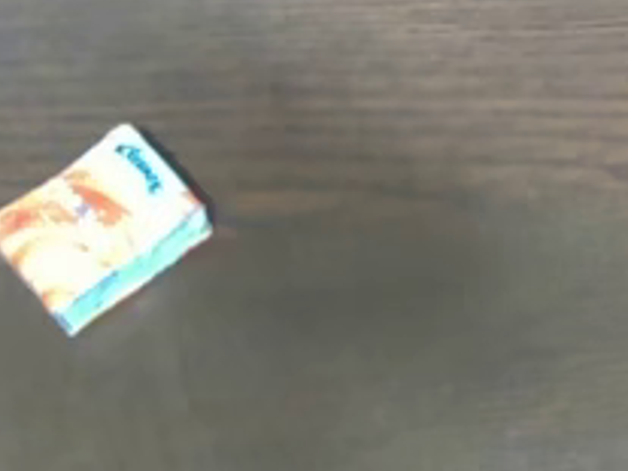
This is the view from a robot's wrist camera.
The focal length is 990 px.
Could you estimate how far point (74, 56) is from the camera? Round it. 49 cm
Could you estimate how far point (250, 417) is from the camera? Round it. 41 cm
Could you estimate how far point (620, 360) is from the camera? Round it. 41 cm
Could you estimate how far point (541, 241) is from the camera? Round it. 44 cm
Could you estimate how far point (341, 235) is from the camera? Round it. 44 cm
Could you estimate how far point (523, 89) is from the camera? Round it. 47 cm
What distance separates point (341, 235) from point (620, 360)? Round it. 13 cm
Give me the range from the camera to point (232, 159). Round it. 46 cm
